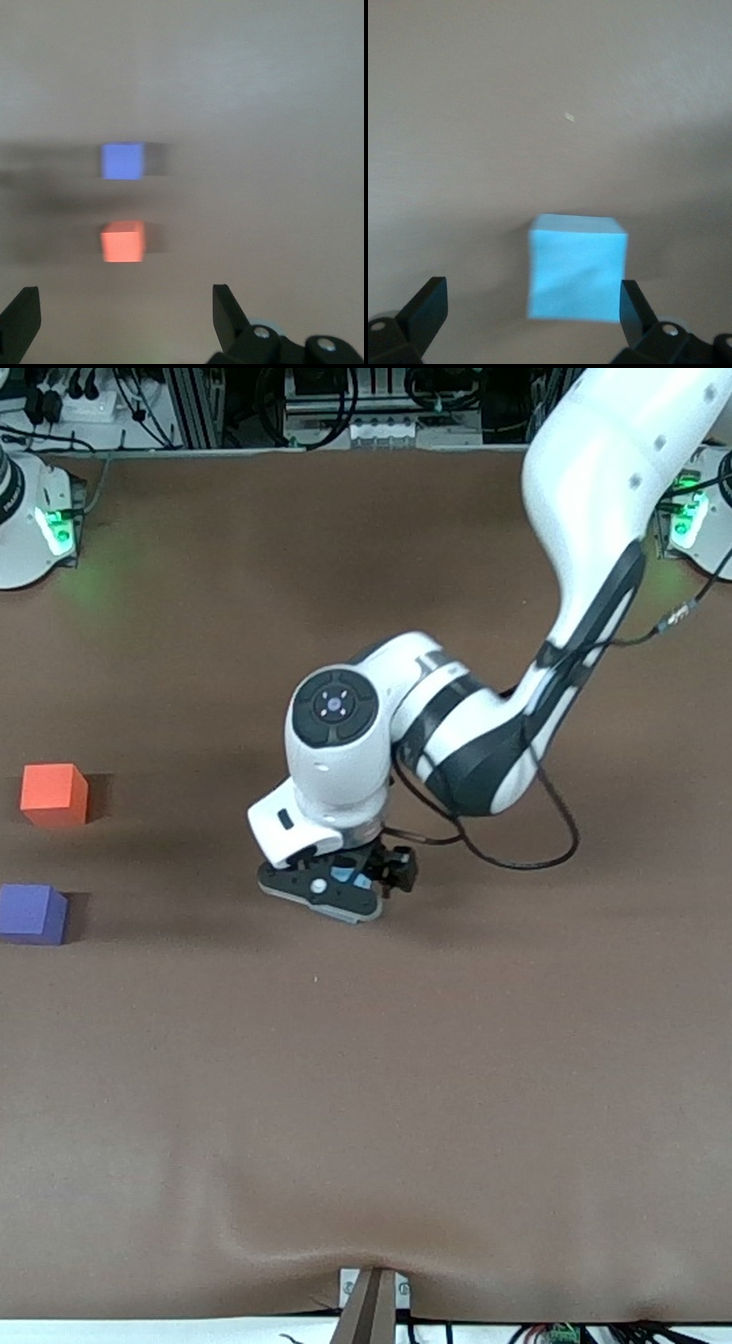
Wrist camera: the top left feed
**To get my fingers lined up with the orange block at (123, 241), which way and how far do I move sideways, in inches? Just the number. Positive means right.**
-1.1

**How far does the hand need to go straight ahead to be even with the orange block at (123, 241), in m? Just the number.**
0.365

